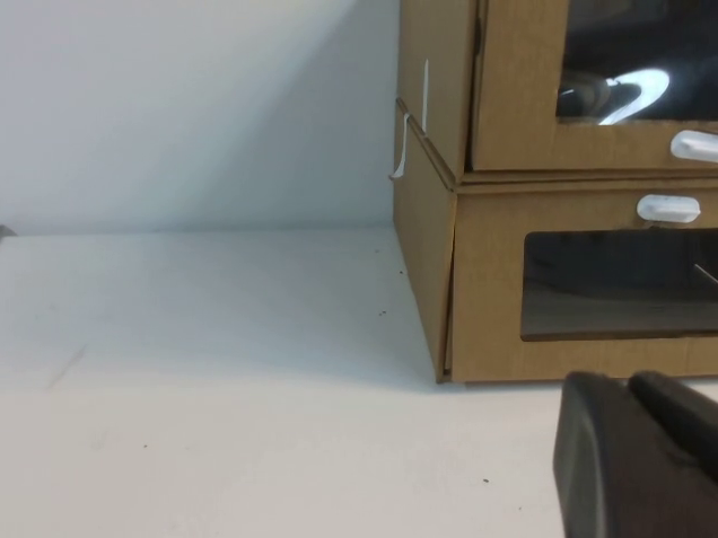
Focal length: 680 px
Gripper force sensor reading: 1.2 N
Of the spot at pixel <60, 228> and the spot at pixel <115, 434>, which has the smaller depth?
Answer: the spot at pixel <115, 434>
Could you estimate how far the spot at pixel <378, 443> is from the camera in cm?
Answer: 40.7 centimetres
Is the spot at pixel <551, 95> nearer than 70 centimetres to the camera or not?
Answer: yes
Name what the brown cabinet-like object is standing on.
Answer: A pale, flat surface
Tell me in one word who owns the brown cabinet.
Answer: Unknown
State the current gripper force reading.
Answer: 1.2 N
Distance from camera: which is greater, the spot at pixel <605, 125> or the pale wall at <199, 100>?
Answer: the pale wall at <199, 100>
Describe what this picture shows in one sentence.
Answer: A brown cardboard-like cabinet with dark window panels and white handles stands on a pale surface in front of a pale wall, with a dark blurry object in the lower right corner.
